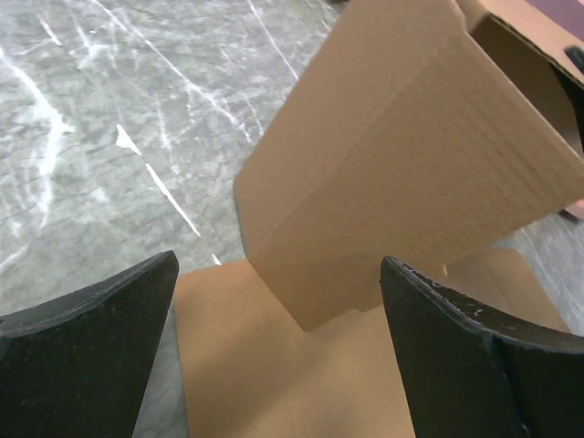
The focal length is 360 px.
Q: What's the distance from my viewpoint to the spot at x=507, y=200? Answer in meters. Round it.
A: 0.12 meters or so.
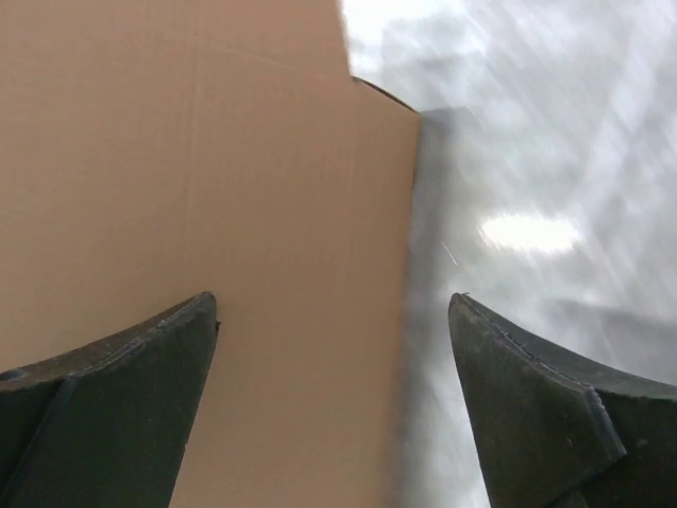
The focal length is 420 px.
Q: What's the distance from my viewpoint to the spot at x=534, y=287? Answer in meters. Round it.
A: 0.19 meters or so.
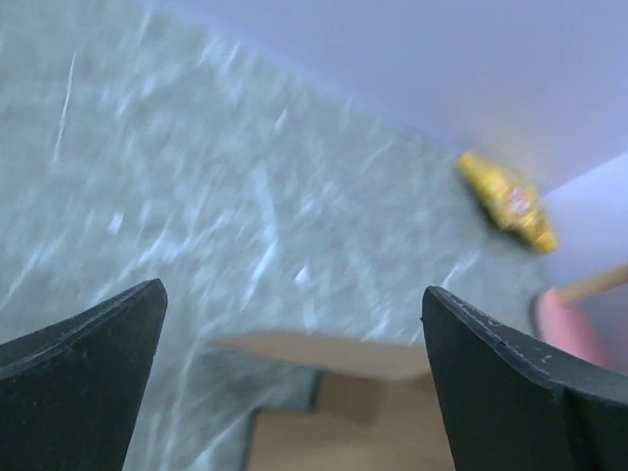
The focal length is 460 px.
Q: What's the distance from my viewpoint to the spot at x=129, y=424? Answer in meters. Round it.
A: 0.12 meters or so.
